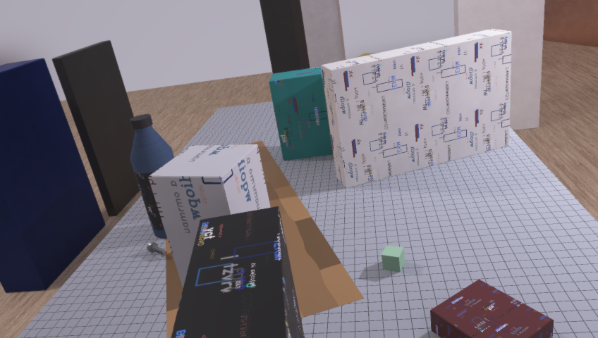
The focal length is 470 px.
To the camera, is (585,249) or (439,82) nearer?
(585,249)

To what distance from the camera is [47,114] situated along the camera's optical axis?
1973 millimetres

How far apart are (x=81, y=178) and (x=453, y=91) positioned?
1.864 metres

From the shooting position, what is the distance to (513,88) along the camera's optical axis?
2504 millimetres

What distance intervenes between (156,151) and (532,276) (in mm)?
518

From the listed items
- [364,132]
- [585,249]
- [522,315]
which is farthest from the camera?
[364,132]

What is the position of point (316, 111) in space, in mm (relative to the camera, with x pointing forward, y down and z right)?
(912, -111, 35)

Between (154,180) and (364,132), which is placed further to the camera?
(364,132)

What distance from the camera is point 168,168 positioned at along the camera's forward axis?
1.294ft

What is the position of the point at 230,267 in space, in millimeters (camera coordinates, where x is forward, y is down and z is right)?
(269, 56, -39)

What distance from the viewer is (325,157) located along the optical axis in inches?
37.02

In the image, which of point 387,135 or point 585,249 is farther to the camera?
point 387,135

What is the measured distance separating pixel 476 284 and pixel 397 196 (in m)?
0.272

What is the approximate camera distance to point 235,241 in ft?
0.965

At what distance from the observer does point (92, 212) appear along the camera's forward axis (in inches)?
87.01

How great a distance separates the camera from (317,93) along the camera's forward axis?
0.897m

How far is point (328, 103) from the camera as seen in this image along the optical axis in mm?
780

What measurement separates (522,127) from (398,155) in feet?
6.824

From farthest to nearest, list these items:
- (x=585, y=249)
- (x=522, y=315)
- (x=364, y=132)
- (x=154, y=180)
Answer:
(x=364, y=132) → (x=585, y=249) → (x=522, y=315) → (x=154, y=180)

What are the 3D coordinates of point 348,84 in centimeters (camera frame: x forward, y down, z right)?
(73.4, -13.2, 7.7)

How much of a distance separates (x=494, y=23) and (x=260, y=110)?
1624 millimetres

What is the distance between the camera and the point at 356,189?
79.1 cm

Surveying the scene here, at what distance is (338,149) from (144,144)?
1.009 feet
